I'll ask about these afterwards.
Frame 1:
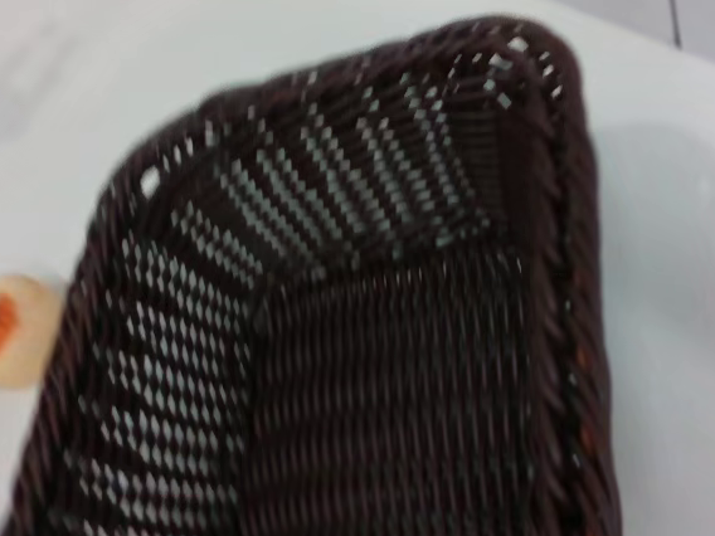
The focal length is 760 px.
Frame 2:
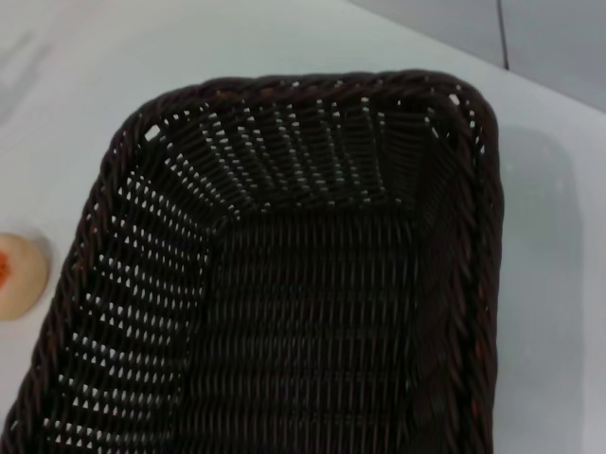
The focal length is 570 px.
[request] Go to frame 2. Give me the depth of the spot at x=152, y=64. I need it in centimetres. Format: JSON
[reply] {"result_cm": 48.7}
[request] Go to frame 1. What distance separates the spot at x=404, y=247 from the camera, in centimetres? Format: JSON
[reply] {"result_cm": 32.7}
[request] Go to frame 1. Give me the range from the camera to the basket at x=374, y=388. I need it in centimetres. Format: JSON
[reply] {"result_cm": 30.3}
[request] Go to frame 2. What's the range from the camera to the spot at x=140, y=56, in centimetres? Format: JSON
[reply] {"result_cm": 49.7}
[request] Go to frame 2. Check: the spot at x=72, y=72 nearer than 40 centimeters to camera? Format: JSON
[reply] {"result": false}
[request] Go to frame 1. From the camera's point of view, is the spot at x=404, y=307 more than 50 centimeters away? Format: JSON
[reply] {"result": false}
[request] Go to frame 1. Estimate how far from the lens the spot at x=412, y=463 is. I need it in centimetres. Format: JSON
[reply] {"result_cm": 28.2}
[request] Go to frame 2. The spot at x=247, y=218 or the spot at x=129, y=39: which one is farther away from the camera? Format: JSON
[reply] {"result": "spot at x=129, y=39"}
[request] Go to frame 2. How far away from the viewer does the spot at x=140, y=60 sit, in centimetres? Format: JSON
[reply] {"result_cm": 49.6}
